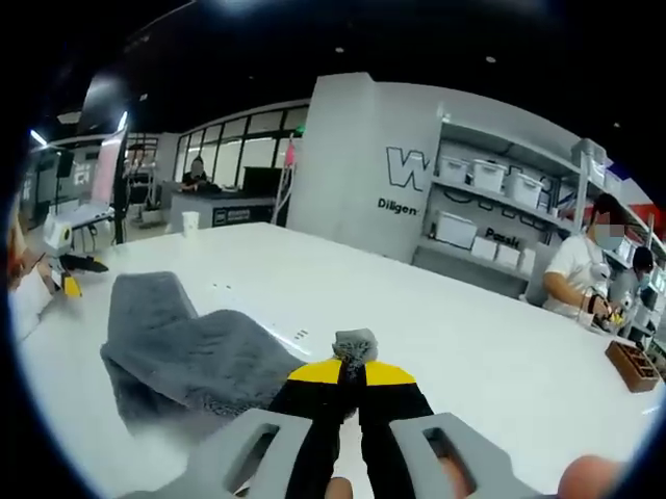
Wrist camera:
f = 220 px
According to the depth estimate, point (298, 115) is 10.3 feet from the camera.
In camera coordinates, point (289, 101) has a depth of 10.0 feet.
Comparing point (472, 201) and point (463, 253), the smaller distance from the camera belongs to point (463, 253).
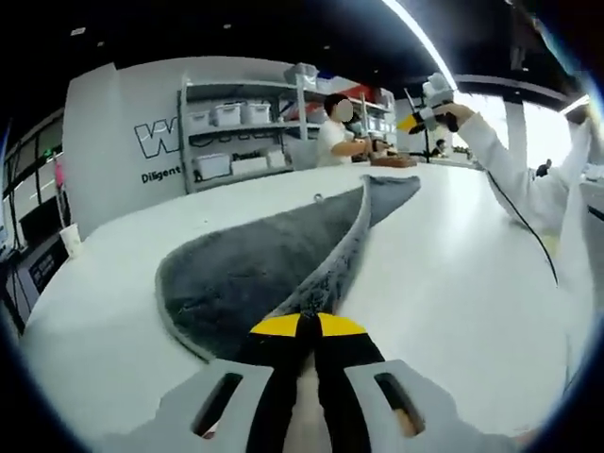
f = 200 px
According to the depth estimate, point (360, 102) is 10.3 feet from the camera.
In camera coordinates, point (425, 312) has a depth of 0.4 feet.
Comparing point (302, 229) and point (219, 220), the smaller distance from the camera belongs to point (302, 229).
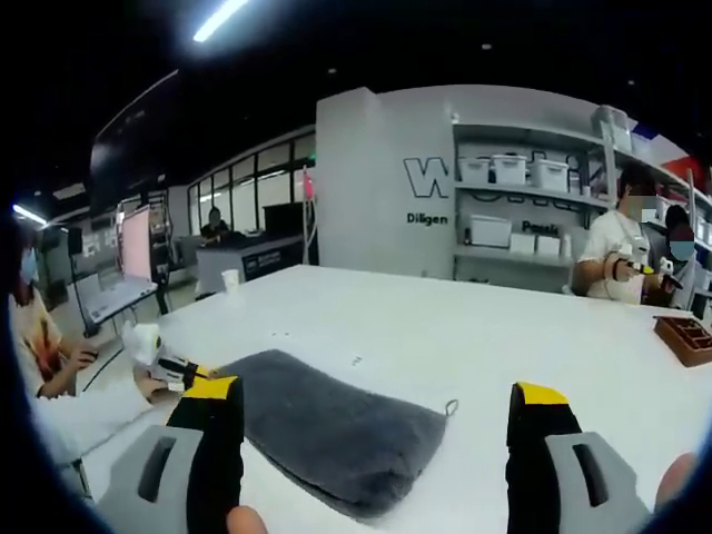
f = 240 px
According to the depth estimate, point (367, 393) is 1.1 feet from the camera.
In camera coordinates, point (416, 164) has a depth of 8.0 feet.
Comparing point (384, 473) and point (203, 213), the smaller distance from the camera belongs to point (384, 473).
